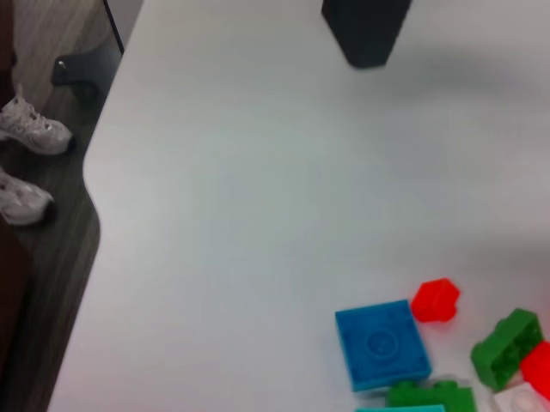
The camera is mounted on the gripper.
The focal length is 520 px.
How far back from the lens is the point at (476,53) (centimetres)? It's about 33.4 cm away.
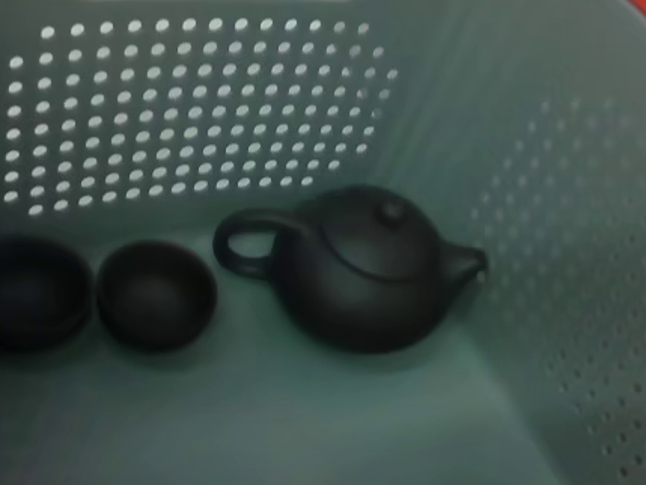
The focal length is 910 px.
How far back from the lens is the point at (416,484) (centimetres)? It's about 36.3 cm away.
